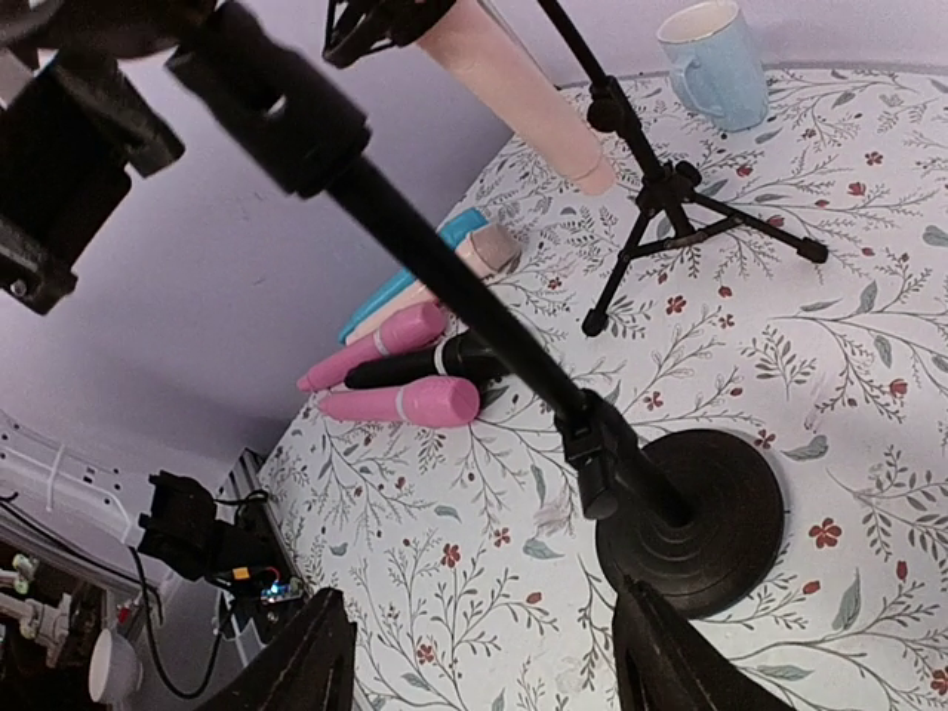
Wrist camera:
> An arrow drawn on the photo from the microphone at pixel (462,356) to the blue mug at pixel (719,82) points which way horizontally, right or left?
Right
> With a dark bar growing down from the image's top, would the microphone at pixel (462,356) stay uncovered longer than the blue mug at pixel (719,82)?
Yes
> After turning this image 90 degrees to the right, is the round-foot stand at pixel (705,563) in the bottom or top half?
Bottom
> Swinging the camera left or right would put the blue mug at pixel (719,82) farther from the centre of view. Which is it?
Left
